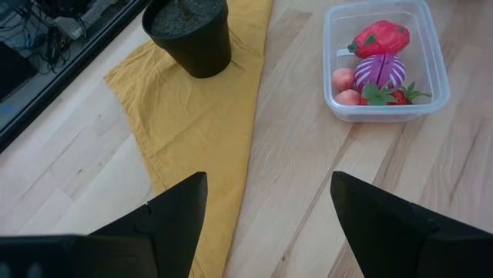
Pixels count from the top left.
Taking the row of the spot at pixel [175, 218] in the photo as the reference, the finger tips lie above it.
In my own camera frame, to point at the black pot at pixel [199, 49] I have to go up.
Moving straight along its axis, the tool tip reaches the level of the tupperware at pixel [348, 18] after 27 cm.
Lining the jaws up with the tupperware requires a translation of 12 cm to the right and 10 cm up.
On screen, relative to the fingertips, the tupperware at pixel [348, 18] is higher.
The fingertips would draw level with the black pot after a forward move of 26 cm.
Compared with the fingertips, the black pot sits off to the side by 8 cm to the left.
